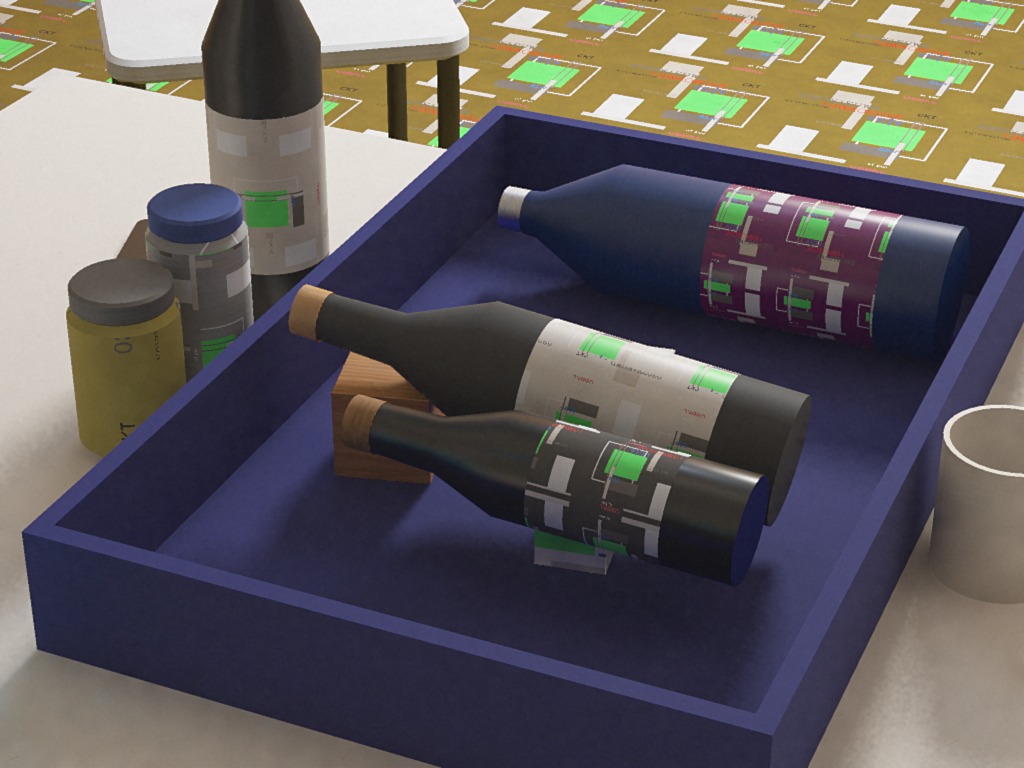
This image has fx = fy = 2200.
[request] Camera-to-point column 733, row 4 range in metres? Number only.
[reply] 4.04
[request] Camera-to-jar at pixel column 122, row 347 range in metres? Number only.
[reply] 1.27
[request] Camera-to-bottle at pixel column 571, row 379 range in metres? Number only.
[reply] 1.21
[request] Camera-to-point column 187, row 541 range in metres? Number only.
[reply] 1.24
